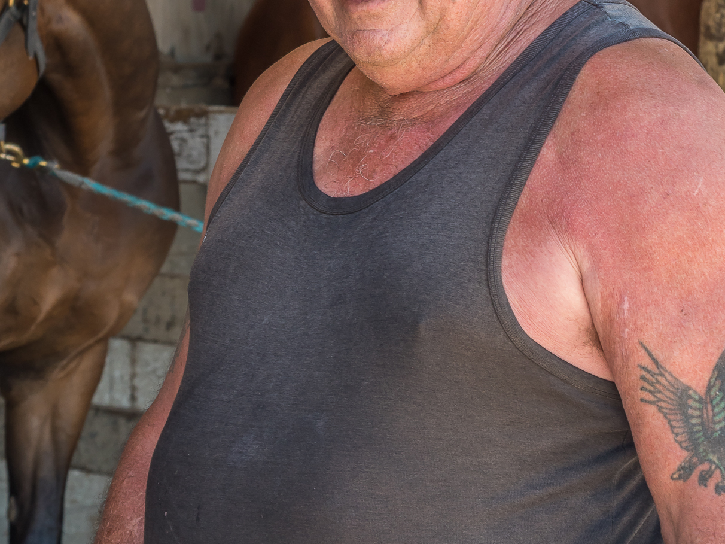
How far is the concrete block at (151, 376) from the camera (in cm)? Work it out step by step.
Opposite edges: (152, 342), (144, 410)
Actual span ≈ 22.5 cm
Apparent span = √((152 − 144)² + (410 − 342)²) = 68 px
Focal length ≈ 1430 px
Depth = focal length × actual span ÷ apparent span = 1430 × 22.5 ÷ 68 = 473.2 cm
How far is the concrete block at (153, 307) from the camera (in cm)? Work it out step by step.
Opposite edges: (161, 274), (149, 340)
Actual span ≈ 21.4 cm
Apparent span = √((161 − 149)² + (340 − 274)²) = 67 px
Depth = focal length × actual span ÷ apparent span = 1430 × 21.4 ÷ 67 = 456.7 cm
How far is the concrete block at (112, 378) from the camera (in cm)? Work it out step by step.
Opposite edges: (117, 337), (111, 407)
Actual span ≈ 23.0 cm
Apparent span = √((117 − 111)² + (407 − 337)²) = 70 px
Depth = focal length × actual span ÷ apparent span = 1430 × 23.0 ÷ 70 = 469.9 cm
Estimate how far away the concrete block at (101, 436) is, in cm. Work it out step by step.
Opposite edges: (115, 410), (94, 473)
Actual span ≈ 21.6 cm
Apparent span = √((115 − 94)² + (473 − 410)²) = 66 px
Depth = focal length × actual span ÷ apparent span = 1430 × 21.6 ÷ 66 = 468.0 cm
